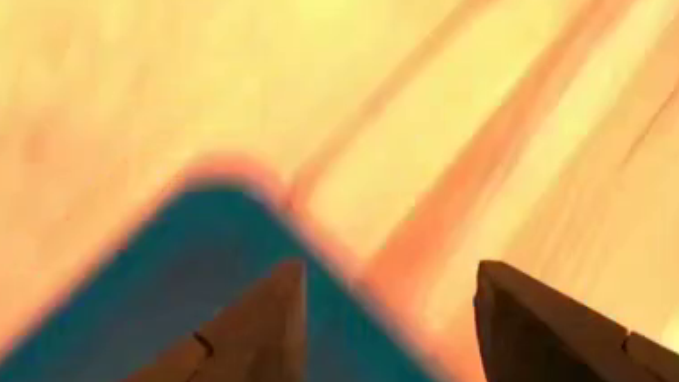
### Please compare the spot at (44, 352) and the spot at (466, 52) and say which is nearer to the camera.
spot at (44, 352)

### For this image, determine the depth of the spot at (2, 137). In m, please. Number only.
0.215

### Range to the spot at (44, 357) in m? Number only.
0.210

### what depth is the spot at (638, 266) at
In m, please. Number only.
0.292

### What depth would a depth sensor at the camera report for the spot at (406, 251) in m? Number only.
0.257

